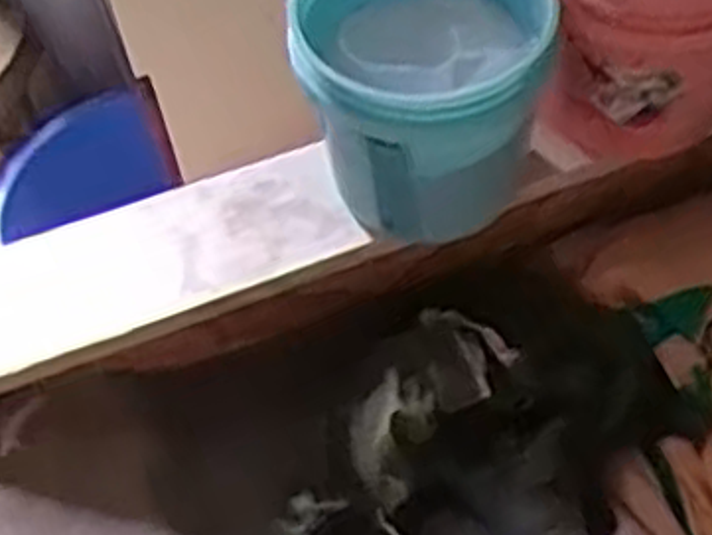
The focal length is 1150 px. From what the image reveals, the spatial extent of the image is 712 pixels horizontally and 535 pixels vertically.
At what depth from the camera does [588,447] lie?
590 millimetres

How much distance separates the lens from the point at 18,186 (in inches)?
64.58

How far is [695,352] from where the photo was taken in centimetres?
60.4

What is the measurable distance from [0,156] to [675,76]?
1224 mm

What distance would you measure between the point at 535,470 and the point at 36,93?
1403mm

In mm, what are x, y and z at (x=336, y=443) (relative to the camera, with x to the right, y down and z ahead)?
(-10, 90, 593)

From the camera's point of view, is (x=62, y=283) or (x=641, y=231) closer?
(x=62, y=283)

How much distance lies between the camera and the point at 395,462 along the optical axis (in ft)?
1.892

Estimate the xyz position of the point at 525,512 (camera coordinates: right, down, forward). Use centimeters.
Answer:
(8.6, 12.4, 57.6)

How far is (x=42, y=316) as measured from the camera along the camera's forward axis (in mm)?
575

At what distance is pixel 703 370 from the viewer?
60.1 centimetres

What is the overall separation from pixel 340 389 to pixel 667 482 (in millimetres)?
175

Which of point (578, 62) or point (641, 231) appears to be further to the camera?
point (641, 231)

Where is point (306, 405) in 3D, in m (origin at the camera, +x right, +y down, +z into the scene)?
(-0.025, 0.071, 0.597)

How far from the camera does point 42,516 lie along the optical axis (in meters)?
0.561

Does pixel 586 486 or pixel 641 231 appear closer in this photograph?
pixel 586 486

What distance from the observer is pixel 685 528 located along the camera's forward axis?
1.847ft

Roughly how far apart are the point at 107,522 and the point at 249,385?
95 millimetres

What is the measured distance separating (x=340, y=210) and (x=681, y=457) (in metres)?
0.220

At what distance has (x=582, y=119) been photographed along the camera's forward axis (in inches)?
23.09

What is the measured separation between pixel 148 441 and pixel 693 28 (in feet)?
1.103
